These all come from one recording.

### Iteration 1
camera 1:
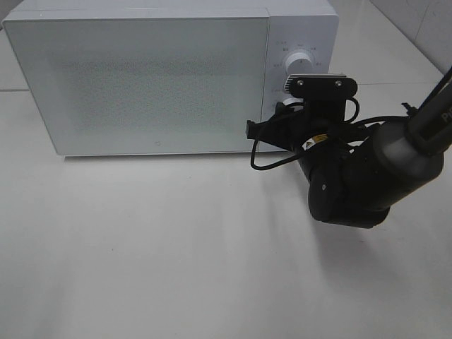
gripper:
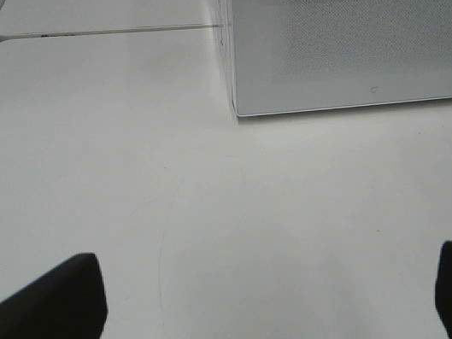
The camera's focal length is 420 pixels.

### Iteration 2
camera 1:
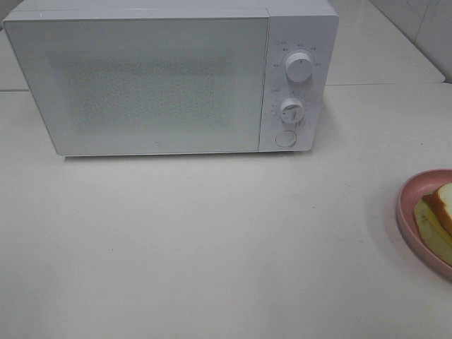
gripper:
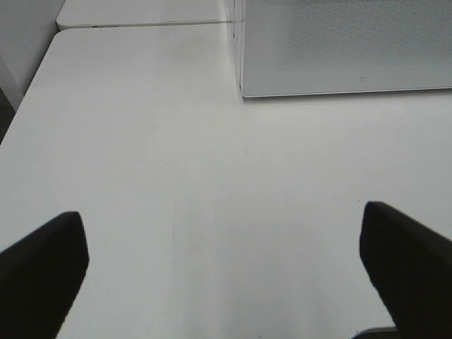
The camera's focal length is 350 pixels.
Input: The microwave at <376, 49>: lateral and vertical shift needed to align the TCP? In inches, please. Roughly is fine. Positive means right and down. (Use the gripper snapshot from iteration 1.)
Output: [+5, -2]
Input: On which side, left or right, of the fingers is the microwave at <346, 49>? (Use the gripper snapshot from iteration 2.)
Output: right
